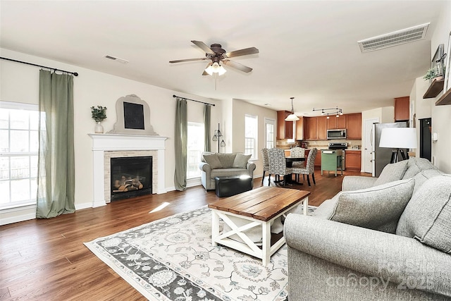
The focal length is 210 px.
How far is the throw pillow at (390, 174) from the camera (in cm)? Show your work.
Edge pixels: (373, 186), (407, 160)
Physical span ~ 42.8 cm
Span in pixels = sqrt((407 - 373)**2 + (186 - 160)**2) = 43 px
Distance from the camera = focal length * physical span / span in pixels = 210 * 42.8 / 43 = 209.0 cm
